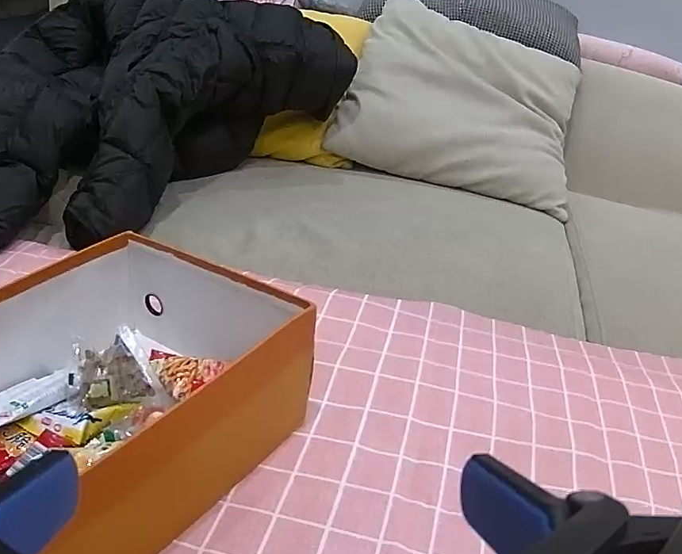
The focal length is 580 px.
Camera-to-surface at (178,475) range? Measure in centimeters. roughly 33.8 centimetres
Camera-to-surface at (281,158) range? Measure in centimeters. roughly 102.2 centimetres
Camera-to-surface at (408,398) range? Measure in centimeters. roughly 51.2 centimetres
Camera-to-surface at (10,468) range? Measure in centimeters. roughly 34.4 centimetres
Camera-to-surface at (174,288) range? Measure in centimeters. roughly 50.5 centimetres
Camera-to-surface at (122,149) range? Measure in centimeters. roughly 72.3 centimetres
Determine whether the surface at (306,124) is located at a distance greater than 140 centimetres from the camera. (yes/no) no
